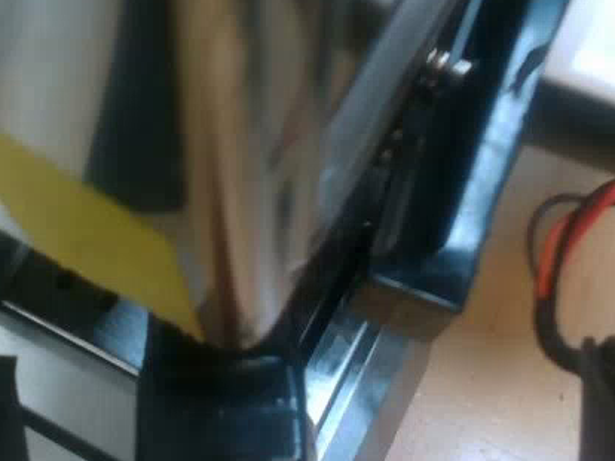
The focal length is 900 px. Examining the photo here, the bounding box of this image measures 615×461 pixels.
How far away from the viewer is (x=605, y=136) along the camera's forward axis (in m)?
0.196

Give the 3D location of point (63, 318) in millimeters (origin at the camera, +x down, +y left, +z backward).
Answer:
(28, 77, -282)

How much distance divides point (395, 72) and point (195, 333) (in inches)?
1.65

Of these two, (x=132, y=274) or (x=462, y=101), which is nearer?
(x=132, y=274)

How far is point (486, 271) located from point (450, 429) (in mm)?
63

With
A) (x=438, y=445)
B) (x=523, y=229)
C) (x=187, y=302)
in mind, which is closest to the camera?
(x=187, y=302)

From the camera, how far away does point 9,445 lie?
11.4cm

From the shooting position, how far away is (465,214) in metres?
0.172

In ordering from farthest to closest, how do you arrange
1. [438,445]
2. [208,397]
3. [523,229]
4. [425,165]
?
[523,229], [438,445], [425,165], [208,397]

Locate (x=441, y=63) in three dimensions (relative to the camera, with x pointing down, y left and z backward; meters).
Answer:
(-0.034, -0.027, -0.184)

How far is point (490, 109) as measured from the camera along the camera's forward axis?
0.178m

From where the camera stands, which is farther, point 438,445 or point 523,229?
point 523,229

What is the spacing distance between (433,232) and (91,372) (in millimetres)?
148

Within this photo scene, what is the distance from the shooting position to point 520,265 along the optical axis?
356mm

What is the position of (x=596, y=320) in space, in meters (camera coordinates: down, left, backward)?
(0.034, -0.109, -0.350)

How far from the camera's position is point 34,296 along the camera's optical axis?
28.4 centimetres

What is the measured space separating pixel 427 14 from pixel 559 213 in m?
0.260

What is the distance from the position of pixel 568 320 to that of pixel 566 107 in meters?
0.176

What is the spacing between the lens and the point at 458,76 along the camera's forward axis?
18.4 centimetres

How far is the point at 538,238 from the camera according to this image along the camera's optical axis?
1.184 feet

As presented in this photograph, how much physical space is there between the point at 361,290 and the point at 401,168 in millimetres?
27

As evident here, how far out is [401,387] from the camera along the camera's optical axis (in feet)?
0.983

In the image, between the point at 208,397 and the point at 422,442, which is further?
the point at 422,442
